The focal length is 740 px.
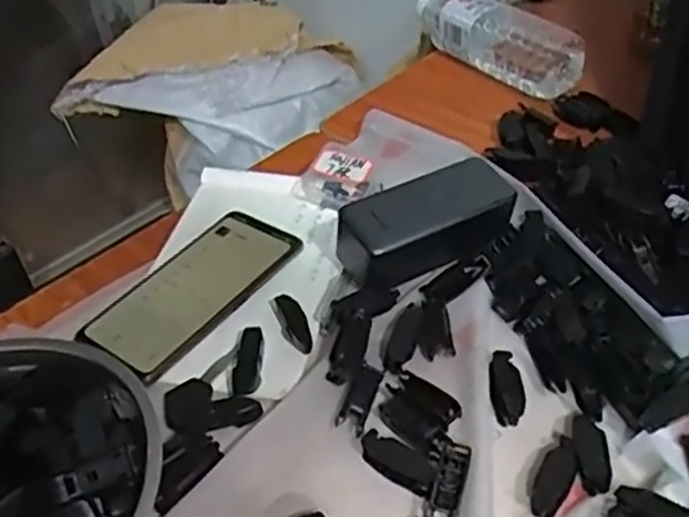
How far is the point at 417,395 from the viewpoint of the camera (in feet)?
1.496

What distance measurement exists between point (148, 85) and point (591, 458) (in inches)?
37.06

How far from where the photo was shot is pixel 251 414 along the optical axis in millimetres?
462

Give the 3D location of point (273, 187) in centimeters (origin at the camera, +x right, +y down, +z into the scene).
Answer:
(-6.0, -6.0, 62.0)

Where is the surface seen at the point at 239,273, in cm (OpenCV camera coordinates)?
(-7.7, 1.1, 54.0)

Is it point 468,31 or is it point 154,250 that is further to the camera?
point 468,31

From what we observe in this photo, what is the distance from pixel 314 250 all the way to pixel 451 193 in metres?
0.114

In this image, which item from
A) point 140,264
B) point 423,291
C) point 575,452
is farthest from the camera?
point 140,264

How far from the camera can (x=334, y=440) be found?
447 mm

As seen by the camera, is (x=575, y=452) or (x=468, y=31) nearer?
(x=575, y=452)

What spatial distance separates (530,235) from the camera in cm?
53.7

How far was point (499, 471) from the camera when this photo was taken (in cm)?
42.8

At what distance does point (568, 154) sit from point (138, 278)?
0.353 metres

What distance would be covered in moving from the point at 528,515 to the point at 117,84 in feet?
3.100

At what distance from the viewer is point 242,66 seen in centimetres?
116.2

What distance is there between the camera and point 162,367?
492 mm

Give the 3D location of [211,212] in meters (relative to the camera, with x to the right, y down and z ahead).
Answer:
(-0.109, -0.037, 0.605)

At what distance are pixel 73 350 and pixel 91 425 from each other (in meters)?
0.067

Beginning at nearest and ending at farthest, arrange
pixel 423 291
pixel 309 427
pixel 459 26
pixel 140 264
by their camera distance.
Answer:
pixel 309 427 → pixel 423 291 → pixel 140 264 → pixel 459 26

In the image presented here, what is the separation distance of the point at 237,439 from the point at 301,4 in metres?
1.154

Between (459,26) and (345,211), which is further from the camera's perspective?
(459,26)

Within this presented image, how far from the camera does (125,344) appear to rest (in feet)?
1.640

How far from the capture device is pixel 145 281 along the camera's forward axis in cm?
54.5
